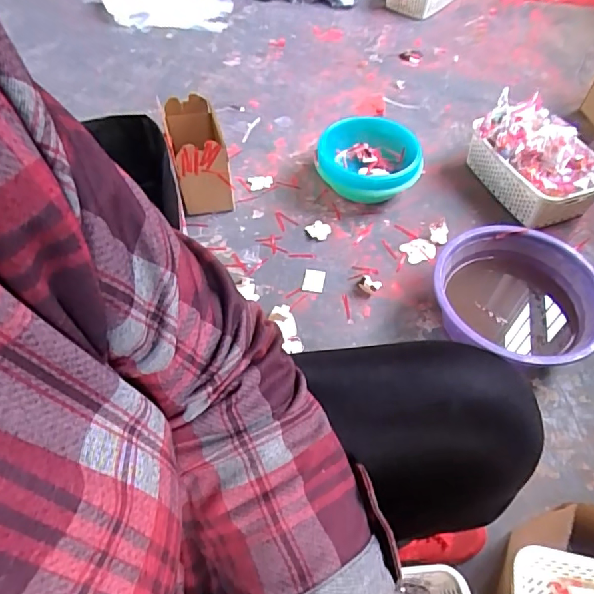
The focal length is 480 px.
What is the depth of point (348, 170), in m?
1.030
